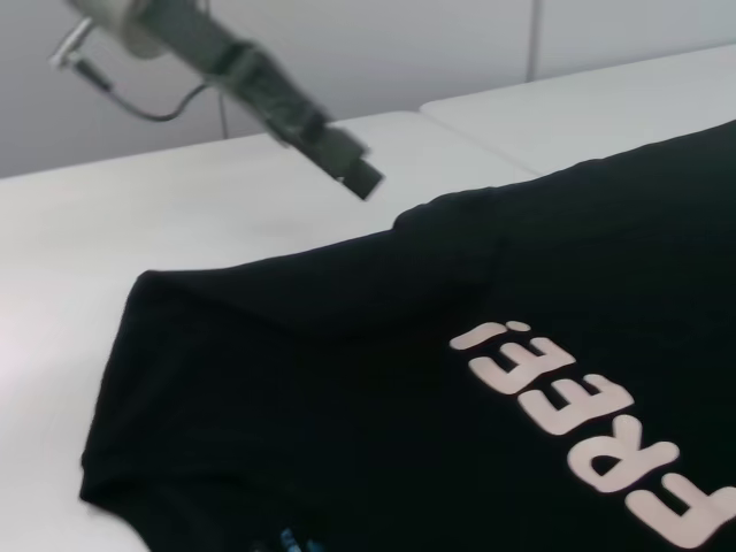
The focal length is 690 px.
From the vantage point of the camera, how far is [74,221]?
0.615 metres

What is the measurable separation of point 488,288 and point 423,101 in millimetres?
503

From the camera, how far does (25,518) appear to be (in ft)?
1.076

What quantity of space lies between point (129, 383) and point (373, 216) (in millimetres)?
261

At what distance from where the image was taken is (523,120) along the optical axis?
0.795 m

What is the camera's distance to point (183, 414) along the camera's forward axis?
1.239 feet

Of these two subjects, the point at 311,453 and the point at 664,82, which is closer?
the point at 311,453

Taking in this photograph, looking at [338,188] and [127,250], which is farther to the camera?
[338,188]

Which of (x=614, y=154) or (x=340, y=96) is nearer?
(x=614, y=154)

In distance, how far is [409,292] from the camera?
0.475m

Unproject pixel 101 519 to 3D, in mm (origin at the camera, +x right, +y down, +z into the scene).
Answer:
(-126, 111, 325)

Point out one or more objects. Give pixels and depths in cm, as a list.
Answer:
- shirt [552, 265]: 50.1 cm

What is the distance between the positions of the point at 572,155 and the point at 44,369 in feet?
1.659

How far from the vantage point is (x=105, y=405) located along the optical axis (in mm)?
387

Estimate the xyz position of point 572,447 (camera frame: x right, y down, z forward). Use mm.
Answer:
(97, 84, 345)

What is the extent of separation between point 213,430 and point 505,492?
0.152 meters

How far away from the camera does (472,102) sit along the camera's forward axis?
864mm

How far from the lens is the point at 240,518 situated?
0.316 metres
